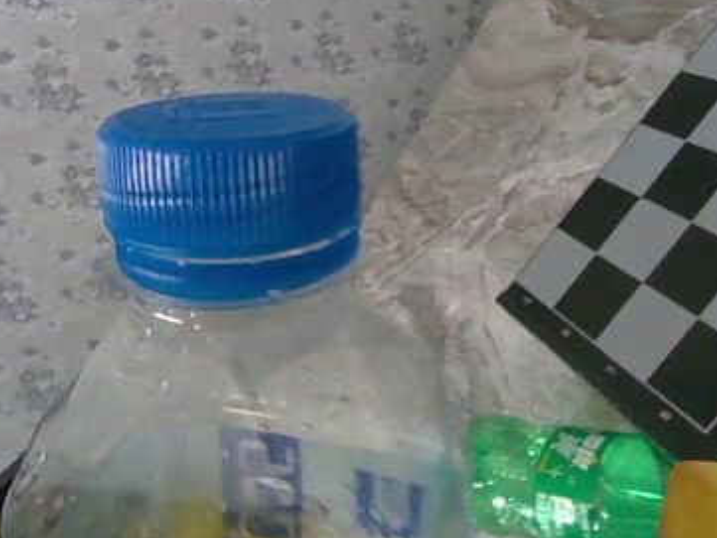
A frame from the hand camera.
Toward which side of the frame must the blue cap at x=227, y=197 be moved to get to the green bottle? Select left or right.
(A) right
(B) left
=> (A) right
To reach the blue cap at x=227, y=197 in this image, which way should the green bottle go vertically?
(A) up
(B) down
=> (A) up
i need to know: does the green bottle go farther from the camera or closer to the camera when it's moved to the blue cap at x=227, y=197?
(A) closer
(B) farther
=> (A) closer
